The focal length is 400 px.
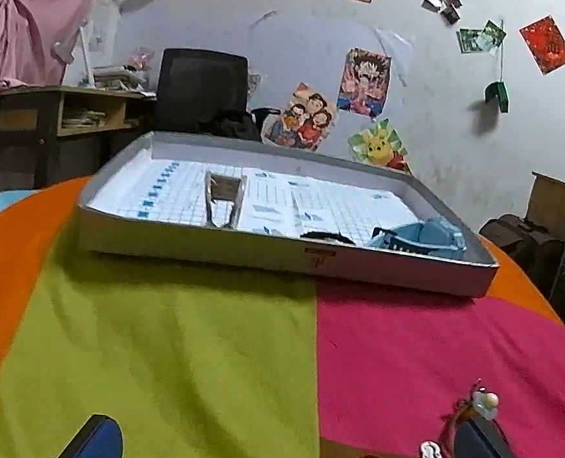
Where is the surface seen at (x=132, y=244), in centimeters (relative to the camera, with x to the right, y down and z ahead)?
(-10.7, 0.8, 27.1)

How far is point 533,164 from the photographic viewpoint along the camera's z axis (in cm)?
212.3

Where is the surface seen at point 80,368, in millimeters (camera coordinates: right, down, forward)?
(-129, 84, 219)

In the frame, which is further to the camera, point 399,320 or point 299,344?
point 399,320

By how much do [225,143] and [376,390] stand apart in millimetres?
355

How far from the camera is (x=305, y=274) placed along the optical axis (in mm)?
295

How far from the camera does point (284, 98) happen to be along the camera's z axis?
2.094 meters

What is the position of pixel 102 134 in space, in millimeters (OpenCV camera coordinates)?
(-681, -388, 1404)

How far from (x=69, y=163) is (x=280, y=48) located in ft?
4.024

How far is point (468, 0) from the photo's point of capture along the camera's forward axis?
1885 millimetres

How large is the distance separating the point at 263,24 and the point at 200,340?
6.920ft

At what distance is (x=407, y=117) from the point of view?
2.097 metres

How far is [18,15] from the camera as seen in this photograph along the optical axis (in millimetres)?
1069

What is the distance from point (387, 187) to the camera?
1.711 feet

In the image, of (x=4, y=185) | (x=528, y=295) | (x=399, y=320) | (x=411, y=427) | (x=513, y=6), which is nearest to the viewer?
(x=411, y=427)

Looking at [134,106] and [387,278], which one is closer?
[387,278]

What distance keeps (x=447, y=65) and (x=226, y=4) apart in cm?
125.0

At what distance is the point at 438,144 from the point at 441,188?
260mm

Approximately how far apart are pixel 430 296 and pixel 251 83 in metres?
1.977

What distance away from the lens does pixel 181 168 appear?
1.497 feet

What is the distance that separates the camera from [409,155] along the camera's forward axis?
84.67 inches

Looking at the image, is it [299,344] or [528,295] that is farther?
[528,295]

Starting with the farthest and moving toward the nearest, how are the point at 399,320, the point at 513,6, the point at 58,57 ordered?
the point at 513,6 → the point at 58,57 → the point at 399,320
